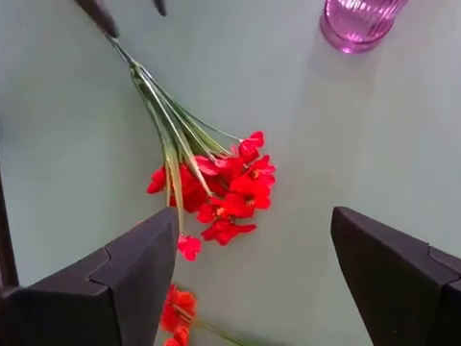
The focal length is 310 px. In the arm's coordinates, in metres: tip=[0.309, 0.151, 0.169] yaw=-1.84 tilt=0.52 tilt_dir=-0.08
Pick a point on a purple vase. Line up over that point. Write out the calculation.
Purple vase: at (355, 19)
Spot straight below the gripper: (266, 220)
Offset right in the image: about 0.077 m
Offset up in the image: about 0.163 m
Image right, in the arm's axes = (cos(yaw), sin(yaw)) = (cos(-1.84), sin(-1.84)) = (-0.266, -0.964)
Image up, in the arm's axes = (-sin(yaw), cos(yaw)) = (0.964, -0.266)
Move = offset right * image right + offset up * image up = 0.077 * (-0.266, -0.964) + 0.163 * (0.964, -0.266) = (0.137, -0.118) m
New position = tip + move = (0.309, 0.151) + (0.137, -0.118) = (0.446, 0.033) m
Length of the move = sqrt(0.137^2 + (-0.118)^2) = 0.181 m
Lined up before moving (within 0.02 m)? 0.181 >= 0.02, so no
